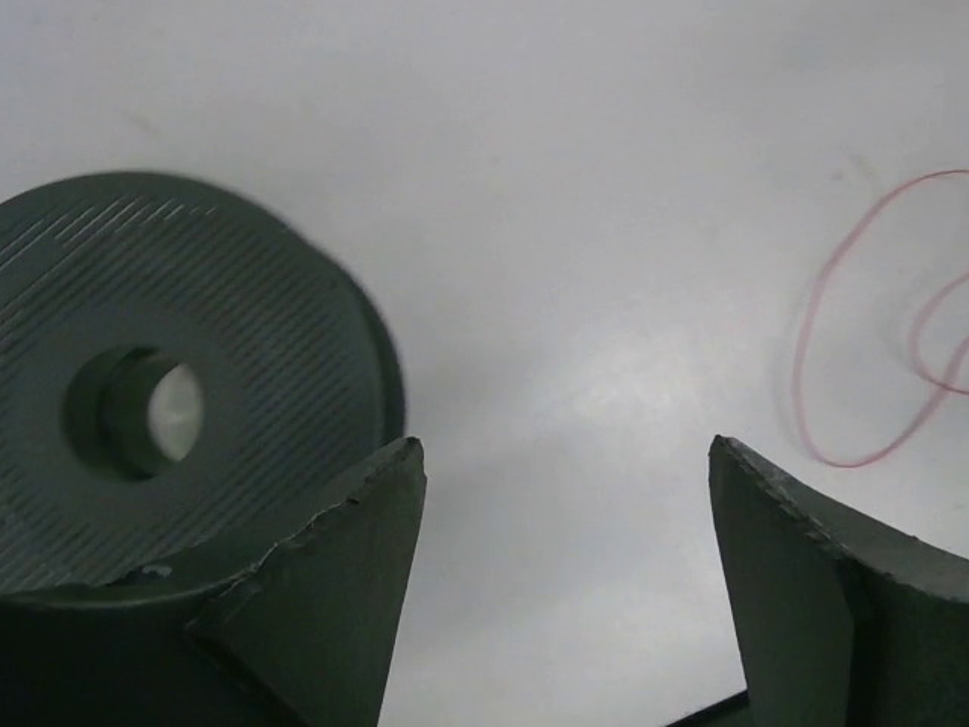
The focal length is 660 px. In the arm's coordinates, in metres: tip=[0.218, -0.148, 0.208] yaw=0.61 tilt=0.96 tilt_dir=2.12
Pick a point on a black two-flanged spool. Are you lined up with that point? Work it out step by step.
Black two-flanged spool: at (165, 397)
Spot straight below the gripper: (545, 435)
Gap right in the image ≈ -0.185 m
Gap up in the image ≈ 0.017 m
Image right, in the arm's axes = (cos(yaw), sin(yaw)) = (cos(0.61), sin(0.61)) = (0.820, 0.573)
Image up, in the arm's axes = (-sin(yaw), cos(yaw)) = (-0.573, 0.820)
Move = gap right × image right + gap up × image up = -0.185 × (0.820, 0.573) + 0.017 × (-0.573, 0.820) = (-0.161, -0.092) m
Goal = tip + move = (0.218, -0.148) + (-0.161, -0.092) = (0.057, -0.240) m
Distance to move = √((-0.161)² + (-0.092)²) = 0.185 m
Lined up (within 0.02 m)? 0.185 ≥ 0.02, so no
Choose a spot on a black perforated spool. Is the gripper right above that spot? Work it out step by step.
Black perforated spool: at (126, 261)
Spot straight below the gripper: (545, 435)
Gap right in the image ≈ -0.172 m
Gap up in the image ≈ 0.070 m
Image right, in the arm's axes = (cos(yaw), sin(yaw)) = (cos(0.61), sin(0.61)) = (0.820, 0.573)
Image up, in the arm's axes = (-sin(yaw), cos(yaw)) = (-0.573, 0.820)
Move = gap right × image right + gap up × image up = -0.172 × (0.820, 0.573) + 0.070 × (-0.573, 0.820) = (-0.181, -0.041) m
Goal = tip + move = (0.218, -0.148) + (-0.181, -0.041) = (0.037, -0.189) m
Distance to move = √((-0.181)² + (-0.041)²) = 0.186 m
Lined up (within 0.02 m)? 0.186 ≥ 0.02, so no
